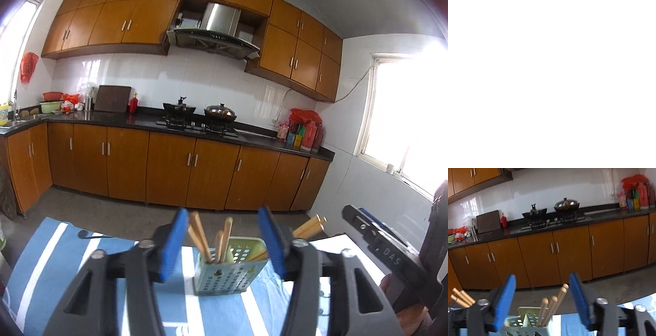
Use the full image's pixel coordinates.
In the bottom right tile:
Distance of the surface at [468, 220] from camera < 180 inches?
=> Yes
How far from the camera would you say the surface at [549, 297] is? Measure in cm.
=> Roughly 151.1 centimetres from the viewpoint.
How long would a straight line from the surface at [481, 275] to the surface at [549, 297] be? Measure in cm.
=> Looks like 95.0 centimetres.
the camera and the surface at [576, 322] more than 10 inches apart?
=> Yes
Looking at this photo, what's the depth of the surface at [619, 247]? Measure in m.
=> Estimated at 1.417 metres.
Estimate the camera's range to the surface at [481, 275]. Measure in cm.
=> About 163.5 centimetres from the camera.
